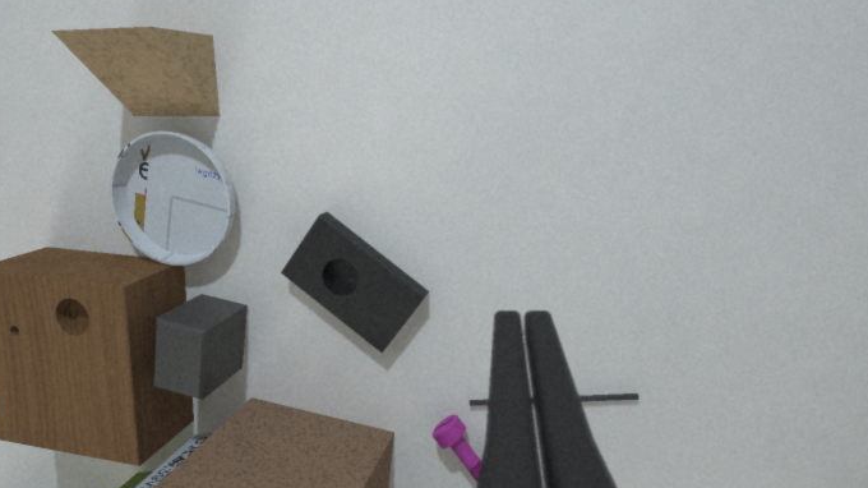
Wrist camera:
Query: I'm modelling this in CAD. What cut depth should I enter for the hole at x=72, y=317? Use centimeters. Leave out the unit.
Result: 0.8
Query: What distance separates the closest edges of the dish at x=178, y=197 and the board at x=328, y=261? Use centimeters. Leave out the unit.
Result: 3.3
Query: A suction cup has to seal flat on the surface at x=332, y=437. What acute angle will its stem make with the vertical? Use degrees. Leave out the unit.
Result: 90
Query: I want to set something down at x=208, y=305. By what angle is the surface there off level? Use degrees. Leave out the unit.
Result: 90
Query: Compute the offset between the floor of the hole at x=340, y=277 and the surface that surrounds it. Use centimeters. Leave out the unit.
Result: 0.8
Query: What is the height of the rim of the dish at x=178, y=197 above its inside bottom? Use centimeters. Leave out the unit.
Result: 0.8
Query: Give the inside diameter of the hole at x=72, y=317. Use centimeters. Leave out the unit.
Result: 1.8
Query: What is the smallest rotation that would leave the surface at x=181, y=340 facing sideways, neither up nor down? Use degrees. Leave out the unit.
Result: 90
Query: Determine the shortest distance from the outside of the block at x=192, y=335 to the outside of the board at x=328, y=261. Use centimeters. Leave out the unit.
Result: 3.2
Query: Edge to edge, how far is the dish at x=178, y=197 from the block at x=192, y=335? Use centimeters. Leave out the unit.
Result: 1.8
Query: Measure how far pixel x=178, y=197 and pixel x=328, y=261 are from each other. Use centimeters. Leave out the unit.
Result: 8.6
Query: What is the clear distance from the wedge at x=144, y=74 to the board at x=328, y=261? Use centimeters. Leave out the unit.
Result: 6.9
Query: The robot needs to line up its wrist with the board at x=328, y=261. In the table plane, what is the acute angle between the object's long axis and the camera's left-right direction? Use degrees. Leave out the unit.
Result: 36
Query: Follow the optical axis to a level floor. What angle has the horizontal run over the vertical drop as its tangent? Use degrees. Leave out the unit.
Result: 20
